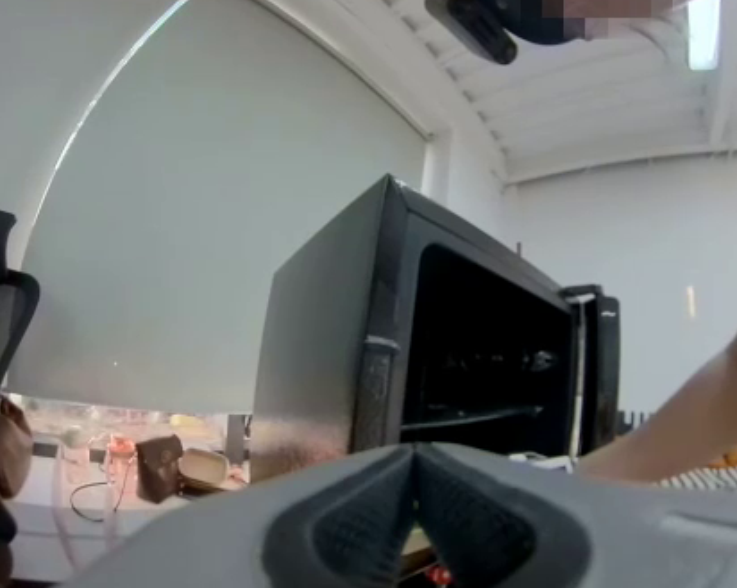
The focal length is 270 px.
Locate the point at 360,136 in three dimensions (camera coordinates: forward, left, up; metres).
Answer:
(1.407, 0.059, 0.880)

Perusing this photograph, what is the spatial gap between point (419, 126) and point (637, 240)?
1.86m

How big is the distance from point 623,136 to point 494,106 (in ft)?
3.72

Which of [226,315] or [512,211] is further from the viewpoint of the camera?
[512,211]

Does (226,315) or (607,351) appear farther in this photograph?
(226,315)

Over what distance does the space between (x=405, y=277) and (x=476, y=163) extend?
2.24 m

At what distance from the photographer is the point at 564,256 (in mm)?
1858

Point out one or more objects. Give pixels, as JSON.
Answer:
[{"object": "fridge", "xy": [412, 333]}]

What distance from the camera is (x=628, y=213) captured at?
152.4cm

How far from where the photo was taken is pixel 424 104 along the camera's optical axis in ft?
5.22

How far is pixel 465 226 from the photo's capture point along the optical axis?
210mm

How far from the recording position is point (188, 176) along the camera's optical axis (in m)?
0.84

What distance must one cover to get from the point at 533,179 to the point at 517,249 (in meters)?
1.20

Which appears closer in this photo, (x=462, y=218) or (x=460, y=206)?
(x=462, y=218)

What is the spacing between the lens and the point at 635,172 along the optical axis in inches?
59.16

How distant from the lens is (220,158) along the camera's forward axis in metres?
0.92

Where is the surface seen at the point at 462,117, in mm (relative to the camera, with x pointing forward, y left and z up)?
(1755, -665, 1342)

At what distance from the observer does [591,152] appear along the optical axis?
1681 mm
